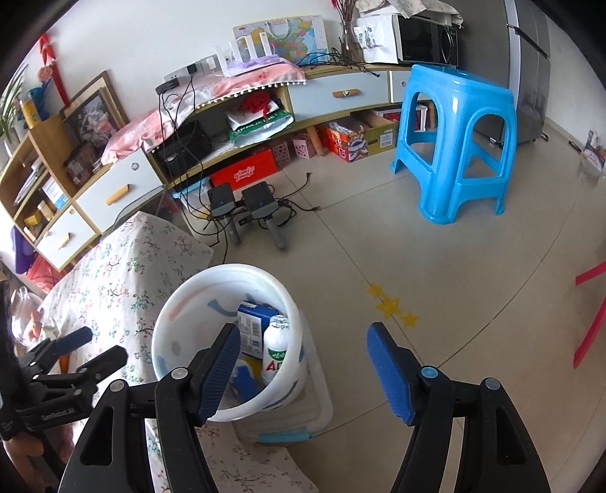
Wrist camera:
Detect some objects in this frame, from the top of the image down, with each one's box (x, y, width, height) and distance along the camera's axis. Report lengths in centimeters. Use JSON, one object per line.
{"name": "blue plastic stool", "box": [391, 64, 126, 160], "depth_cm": 37.1}
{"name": "yellow cardboard box", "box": [320, 110, 77, 52], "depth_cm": 85.1}
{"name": "red box", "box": [380, 111, 21, 11], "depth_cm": 92.5}
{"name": "red box", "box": [210, 148, 68, 42], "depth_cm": 91.0}
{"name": "white plastic bucket", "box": [152, 264, 155, 157], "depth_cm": 29.8}
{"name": "white bottle", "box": [261, 315, 29, 70], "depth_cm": 28.3}

